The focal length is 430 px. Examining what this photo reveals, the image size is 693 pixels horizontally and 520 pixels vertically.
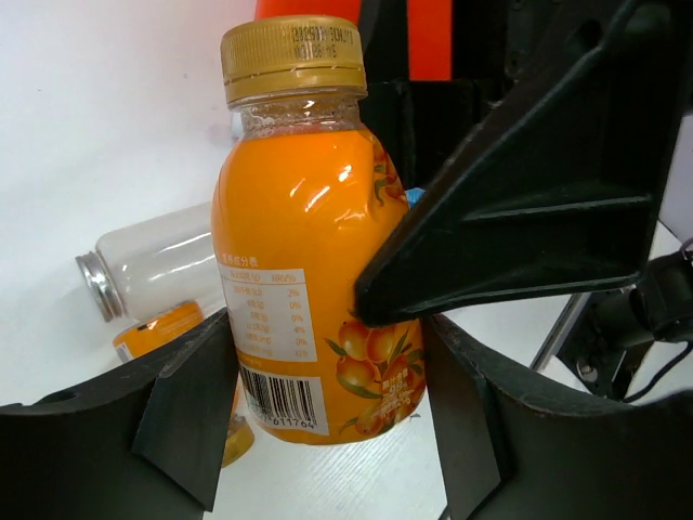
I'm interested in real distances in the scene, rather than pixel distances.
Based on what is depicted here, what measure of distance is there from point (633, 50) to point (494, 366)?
7.8cm

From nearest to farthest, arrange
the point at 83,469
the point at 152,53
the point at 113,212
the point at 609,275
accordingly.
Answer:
the point at 83,469, the point at 609,275, the point at 113,212, the point at 152,53

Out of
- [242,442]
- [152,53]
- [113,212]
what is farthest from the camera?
[152,53]

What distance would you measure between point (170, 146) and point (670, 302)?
53.6 cm

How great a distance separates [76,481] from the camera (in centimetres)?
6.2

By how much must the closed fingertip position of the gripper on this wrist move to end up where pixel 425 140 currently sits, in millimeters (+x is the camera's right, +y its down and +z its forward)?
(40, -72, 40)

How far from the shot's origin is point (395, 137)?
0.624 feet

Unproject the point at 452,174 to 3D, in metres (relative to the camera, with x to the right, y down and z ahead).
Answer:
(0.025, -0.022, 0.103)

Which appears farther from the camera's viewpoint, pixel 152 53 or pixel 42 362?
pixel 152 53

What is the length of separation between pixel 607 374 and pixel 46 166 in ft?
2.097

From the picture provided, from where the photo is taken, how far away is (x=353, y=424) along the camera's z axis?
11.8cm

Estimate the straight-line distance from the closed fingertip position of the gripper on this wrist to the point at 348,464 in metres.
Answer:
0.259

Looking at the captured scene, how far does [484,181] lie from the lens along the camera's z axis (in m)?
0.102

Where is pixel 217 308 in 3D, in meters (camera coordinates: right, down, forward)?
(-0.115, 0.036, 0.367)

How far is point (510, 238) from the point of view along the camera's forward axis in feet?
0.365

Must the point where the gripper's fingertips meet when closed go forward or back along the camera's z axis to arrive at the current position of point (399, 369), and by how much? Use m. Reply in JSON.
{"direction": "back", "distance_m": 0.028}

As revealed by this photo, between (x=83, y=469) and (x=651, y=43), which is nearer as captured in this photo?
(x=83, y=469)

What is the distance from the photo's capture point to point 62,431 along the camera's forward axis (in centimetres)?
5.7

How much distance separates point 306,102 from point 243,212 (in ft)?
0.111

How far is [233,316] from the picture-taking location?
125mm

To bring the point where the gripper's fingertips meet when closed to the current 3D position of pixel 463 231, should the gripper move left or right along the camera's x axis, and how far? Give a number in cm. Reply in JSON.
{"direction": "right", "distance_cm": 3.5}

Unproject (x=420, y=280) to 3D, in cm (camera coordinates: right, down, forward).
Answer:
(1.8, 0.4, 10.8)

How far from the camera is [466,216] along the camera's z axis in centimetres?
10.5

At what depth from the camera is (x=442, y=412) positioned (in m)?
0.116

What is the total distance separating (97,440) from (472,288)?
0.090 m

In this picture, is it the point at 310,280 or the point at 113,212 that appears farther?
the point at 113,212
